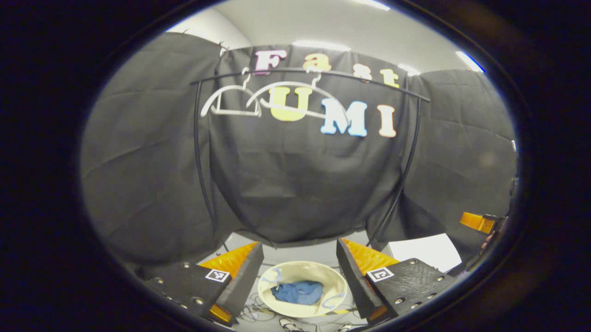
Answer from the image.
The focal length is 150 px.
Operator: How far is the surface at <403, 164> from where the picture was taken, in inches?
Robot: around 43.1 in
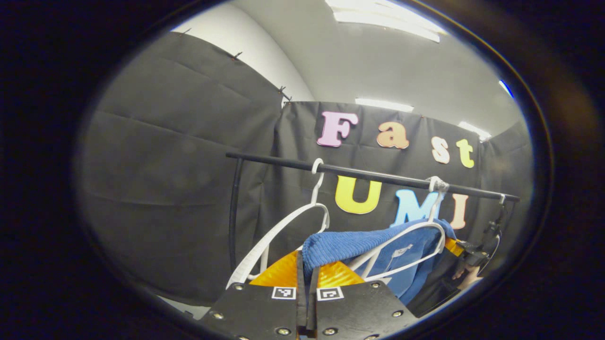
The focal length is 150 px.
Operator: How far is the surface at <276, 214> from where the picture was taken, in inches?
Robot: around 37.5 in
